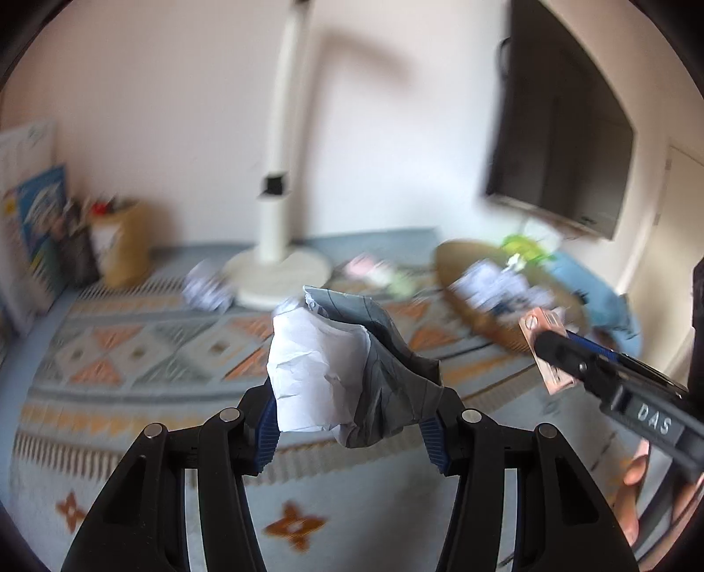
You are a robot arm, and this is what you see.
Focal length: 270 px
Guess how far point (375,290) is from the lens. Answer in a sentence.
It's about 397mm away.
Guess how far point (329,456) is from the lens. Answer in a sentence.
It's about 184mm away.
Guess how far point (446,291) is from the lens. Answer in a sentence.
It's about 316mm away.
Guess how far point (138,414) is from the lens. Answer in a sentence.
It's about 169mm away.
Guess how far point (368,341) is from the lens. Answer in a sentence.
It's about 90mm away.
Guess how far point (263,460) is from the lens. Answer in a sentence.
It's about 69mm away.
